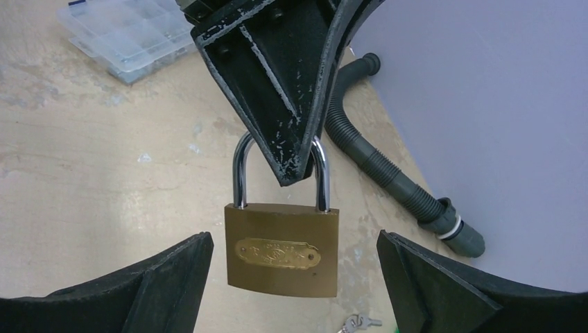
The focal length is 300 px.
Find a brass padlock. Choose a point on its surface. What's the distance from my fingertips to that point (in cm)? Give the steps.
Where the fingertips would meet: at (294, 244), depth ≈ 14.6 cm
Brass padlock: at (282, 236), depth ≈ 16.6 cm
Ahead = object depth - fingertip depth = 16.6 - 14.6 = 2.0 cm
Right of the fingertips ≈ -0.7 cm
Down from the fingertips ≈ 0.0 cm
Total distance = √(ahead² + right² + down²) = √(2.0² + (-0.7)² + 0.0²) = 2.1 cm
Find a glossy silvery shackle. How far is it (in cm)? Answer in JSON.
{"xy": [245, 142], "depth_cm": 17.0}
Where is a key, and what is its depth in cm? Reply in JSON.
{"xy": [366, 318], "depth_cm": 41.6}
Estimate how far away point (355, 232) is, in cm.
49.1
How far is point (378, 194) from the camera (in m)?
0.560
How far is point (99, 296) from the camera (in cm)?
6.6
